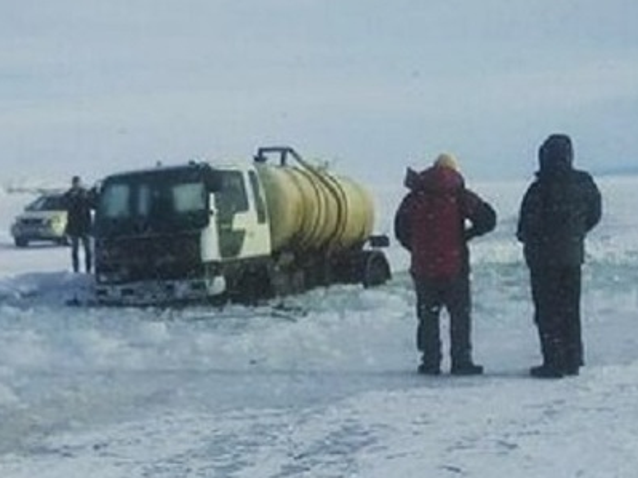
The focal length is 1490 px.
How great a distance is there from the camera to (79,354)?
15.5 meters

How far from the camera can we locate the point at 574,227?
11.8 meters

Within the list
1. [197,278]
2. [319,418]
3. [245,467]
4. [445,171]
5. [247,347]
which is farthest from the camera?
[197,278]

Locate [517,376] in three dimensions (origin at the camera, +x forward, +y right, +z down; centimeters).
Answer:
(1222, 162, 112)

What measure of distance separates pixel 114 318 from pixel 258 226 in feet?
10.3

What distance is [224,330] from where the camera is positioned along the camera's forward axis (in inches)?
701

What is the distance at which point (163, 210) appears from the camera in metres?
21.5

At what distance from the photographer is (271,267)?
73.2 ft

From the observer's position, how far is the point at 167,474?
8.42m

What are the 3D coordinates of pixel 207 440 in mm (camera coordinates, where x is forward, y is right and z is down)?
(9649, -728, 1310)

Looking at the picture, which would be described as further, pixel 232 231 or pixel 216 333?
pixel 232 231

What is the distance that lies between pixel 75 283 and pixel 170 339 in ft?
29.9

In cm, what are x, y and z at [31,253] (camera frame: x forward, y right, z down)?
(3793, -739, 37)

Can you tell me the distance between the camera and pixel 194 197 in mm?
21432

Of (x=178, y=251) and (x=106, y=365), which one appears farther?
(x=178, y=251)

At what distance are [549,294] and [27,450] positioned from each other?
177 inches

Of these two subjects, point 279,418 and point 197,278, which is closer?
point 279,418

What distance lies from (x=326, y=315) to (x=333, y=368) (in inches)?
220

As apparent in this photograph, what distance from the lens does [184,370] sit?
13.8 meters

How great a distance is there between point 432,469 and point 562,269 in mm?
4141

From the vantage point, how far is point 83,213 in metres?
26.6

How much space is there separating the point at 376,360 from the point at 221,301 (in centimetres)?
837

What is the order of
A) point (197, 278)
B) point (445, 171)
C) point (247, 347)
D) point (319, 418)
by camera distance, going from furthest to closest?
point (197, 278) > point (247, 347) > point (445, 171) > point (319, 418)
